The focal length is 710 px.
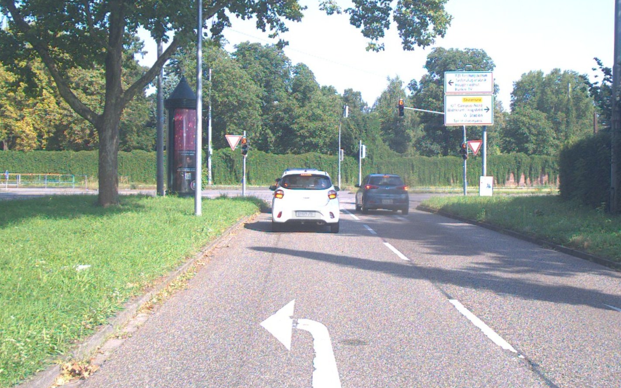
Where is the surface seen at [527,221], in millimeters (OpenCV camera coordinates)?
(5479, 669, 17706)

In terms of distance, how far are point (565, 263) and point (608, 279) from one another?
1907mm

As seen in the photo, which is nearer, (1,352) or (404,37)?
(1,352)

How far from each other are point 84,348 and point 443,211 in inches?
897

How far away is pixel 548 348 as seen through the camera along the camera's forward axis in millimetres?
6142

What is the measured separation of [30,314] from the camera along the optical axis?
6050mm

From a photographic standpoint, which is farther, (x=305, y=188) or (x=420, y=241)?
(x=305, y=188)

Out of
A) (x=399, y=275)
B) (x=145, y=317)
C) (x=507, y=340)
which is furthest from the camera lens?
(x=399, y=275)

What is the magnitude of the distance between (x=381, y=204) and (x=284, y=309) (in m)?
18.5

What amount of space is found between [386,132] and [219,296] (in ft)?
236

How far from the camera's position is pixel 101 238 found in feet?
40.6

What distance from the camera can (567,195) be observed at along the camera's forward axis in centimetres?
2734

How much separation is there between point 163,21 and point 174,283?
1219cm

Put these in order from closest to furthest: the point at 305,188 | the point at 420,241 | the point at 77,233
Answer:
1. the point at 77,233
2. the point at 420,241
3. the point at 305,188

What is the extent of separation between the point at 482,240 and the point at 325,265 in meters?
5.99

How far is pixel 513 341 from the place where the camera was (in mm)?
6444

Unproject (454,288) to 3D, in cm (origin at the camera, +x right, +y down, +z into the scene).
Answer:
(190, 119, 932)

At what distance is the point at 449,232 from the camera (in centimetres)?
1802

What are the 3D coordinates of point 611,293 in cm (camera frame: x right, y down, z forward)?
(392, 124, 914)

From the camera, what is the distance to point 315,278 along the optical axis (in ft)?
33.1

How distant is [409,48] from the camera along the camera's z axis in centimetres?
2453

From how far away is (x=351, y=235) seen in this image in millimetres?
16880
